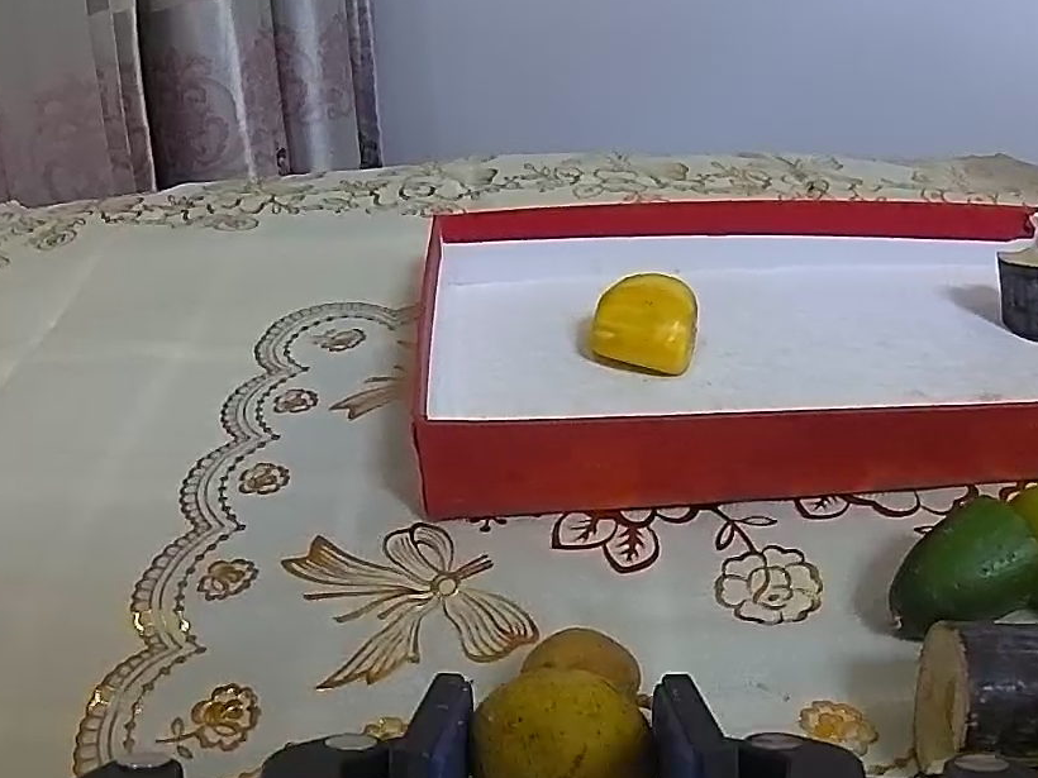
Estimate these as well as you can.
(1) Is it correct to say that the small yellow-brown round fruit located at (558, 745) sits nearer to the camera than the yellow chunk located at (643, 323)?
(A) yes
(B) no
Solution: (A)
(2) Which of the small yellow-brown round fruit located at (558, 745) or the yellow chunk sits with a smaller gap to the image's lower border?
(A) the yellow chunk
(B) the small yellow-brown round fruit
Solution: (B)
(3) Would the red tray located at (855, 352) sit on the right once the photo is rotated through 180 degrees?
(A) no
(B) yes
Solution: (A)
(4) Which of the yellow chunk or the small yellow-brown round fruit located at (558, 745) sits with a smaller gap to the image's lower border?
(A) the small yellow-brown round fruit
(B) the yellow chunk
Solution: (A)
